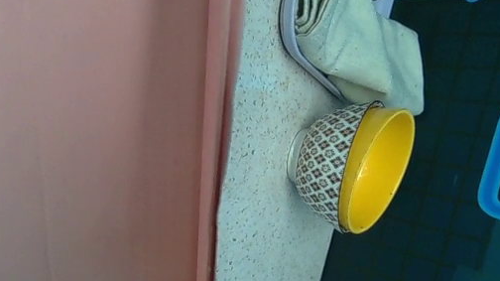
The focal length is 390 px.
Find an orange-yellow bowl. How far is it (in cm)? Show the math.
Pixel: (379, 156)
Opposite edges: (355, 232), (394, 108)
Apparent size = sqrt((394 - 355)^2 + (232 - 108)^2) = 130 px
Real size ≈ 10.9 cm
Depth = focal length * real size / apparent size = 390 * 10.9 / 130 = 32.7 cm
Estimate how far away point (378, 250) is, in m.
0.49
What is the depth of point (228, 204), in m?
0.29
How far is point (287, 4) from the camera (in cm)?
27.6
